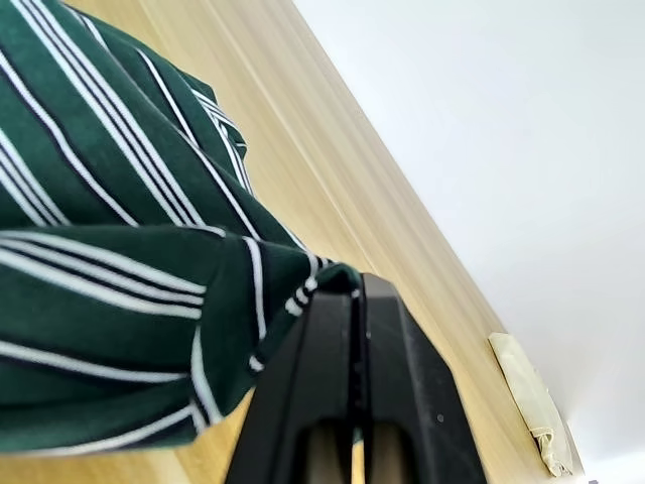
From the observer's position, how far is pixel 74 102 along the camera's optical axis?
117mm

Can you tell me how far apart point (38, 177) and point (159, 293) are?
0.198 feet

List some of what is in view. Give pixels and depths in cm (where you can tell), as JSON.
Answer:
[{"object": "pale scrap", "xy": [529, 407], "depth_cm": 54.8}, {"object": "fabric", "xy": [303, 278]}]

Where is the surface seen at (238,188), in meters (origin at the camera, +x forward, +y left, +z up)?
(0.130, 0.038, 0.030)

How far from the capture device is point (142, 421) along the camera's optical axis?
9.5cm

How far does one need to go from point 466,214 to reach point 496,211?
5.4cm

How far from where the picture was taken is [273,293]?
100mm

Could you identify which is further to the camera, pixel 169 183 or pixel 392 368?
pixel 169 183

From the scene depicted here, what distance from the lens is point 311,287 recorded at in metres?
0.088

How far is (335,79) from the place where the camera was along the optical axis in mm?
612

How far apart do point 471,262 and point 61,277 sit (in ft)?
2.228

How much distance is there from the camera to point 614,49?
47.9 centimetres

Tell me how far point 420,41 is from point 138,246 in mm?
665

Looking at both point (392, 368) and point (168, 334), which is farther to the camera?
point (168, 334)

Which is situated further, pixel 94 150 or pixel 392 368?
pixel 94 150

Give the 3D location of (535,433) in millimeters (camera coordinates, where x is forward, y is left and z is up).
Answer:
(526, -360, -303)

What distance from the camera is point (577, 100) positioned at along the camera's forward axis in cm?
51.5

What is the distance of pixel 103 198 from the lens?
0.110 m
